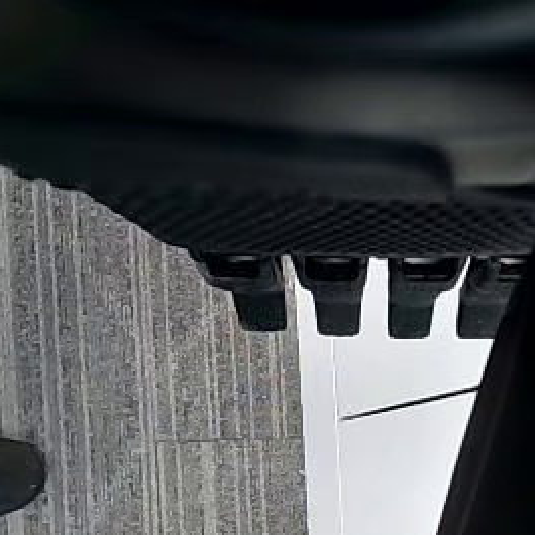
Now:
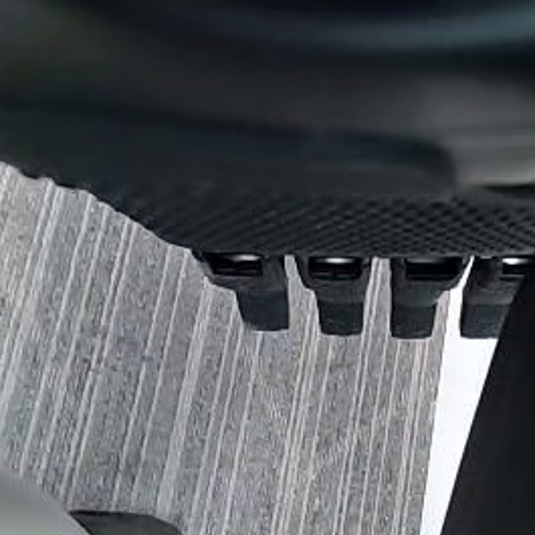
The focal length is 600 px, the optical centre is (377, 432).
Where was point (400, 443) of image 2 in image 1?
hidden
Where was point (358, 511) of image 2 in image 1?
[232, 394]
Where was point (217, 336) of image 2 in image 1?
[22, 223]
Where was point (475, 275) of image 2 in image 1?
on the gripper
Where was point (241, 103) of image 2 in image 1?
on the gripper
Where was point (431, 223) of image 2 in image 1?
on the gripper
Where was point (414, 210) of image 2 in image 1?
on the gripper
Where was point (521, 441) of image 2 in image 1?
on the gripper
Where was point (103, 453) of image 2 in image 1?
out of view
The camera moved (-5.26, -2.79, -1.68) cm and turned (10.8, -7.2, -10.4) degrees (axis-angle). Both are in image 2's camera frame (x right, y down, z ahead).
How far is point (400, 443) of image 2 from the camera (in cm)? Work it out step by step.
Match in image 1: hidden, so can't triangulate
Depth ≈ 69.2 cm
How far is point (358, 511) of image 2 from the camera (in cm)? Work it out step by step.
Match in image 1: (232, 394)
Lens distortion: small
Corrected for the turn = (232, 394) rotated by (-10.8, 7.2, 10.4) degrees = (308, 488)
Parallax in x = 308 - 358 = -50 px
Pixels from centre = 308 - 377 = -69 px
Depth = (focal length * move right - pixels from centre * move ahead) / parallax = (600 * (-5.26) - (-69) * (-1.68)) / (-50) = (-3156 - 115.92) / (-50) = -3271.92 / (-50) = 65.4 cm
